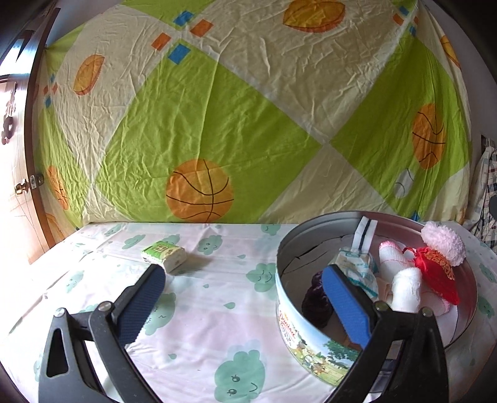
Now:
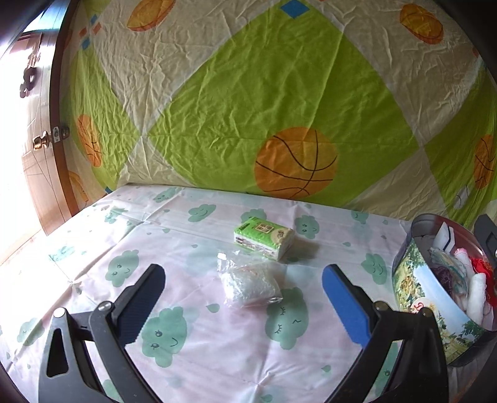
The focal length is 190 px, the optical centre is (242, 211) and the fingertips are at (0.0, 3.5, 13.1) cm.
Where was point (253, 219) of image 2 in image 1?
[157, 242]
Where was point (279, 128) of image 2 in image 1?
[175, 165]
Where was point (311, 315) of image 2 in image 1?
[176, 314]
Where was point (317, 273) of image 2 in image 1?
[196, 282]
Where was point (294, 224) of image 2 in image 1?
[198, 244]
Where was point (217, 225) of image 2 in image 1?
[139, 250]
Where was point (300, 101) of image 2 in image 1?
[187, 138]
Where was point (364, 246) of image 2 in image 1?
[261, 256]
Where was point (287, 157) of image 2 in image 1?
[187, 188]
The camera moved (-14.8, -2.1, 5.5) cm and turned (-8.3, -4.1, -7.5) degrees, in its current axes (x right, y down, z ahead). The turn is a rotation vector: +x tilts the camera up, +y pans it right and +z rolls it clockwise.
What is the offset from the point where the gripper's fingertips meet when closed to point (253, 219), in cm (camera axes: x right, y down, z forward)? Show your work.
In image 1: (157, 242)
Lens distortion: too large to triangulate
Estimated depth ~ 27.6 cm
Right of the camera = (x - centre x) * depth / focal length = (253 - 242) * 27.6 / 190 = 1.6 cm
Down from the camera = (y - centre y) * depth / focal length = (219 - 211) * 27.6 / 190 = 1.2 cm
Offset = (right, down, depth) - fingertips = (1.6, 1.2, 27.6) - (0.0, 3.5, 13.1) = (1.6, -2.3, 14.5) cm
Between the fingers? no
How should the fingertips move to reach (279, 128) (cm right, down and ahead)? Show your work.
In image 1: (175, 165)
Lens distortion: too large to triangulate
Estimated depth ~ 28.3 cm
Right of the camera ~ 5.9 cm
Down from the camera ~ -13.5 cm
Offset = (right, down, depth) - fingertips = (5.9, -13.5, 28.3) - (0.0, 3.5, 13.1) = (5.9, -17.0, 15.2) cm
Between the fingers? no
